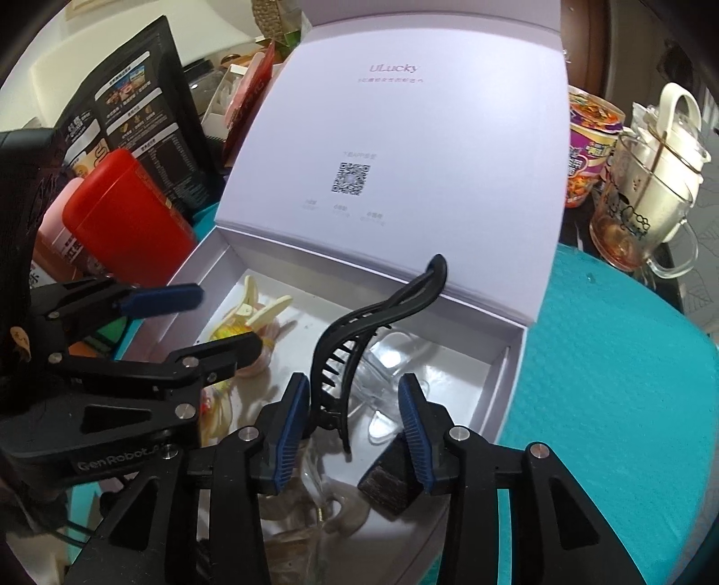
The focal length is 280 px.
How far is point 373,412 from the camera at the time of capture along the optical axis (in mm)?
154

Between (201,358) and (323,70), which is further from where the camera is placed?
(323,70)

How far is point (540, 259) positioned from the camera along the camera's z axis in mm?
103

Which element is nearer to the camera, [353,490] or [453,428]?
[453,428]

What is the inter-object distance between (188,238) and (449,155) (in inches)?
10.25

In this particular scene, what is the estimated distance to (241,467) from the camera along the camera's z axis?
60 mm

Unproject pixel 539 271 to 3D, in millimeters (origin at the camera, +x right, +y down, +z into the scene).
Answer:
(83, -16, 103)

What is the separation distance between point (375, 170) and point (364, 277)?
0.058m

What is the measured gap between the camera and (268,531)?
0.125 m

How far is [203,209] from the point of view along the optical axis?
291 mm

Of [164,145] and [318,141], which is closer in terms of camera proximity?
[318,141]

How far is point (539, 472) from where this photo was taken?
5.3 centimetres

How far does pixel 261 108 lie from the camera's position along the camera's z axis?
6.85 inches

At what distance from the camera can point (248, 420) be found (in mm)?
165

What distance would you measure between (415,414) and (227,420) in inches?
5.52

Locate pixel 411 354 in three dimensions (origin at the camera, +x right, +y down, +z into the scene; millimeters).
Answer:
(36, 29, 167)

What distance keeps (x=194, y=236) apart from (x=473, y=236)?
28.1 cm

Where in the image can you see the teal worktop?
(629, 405)
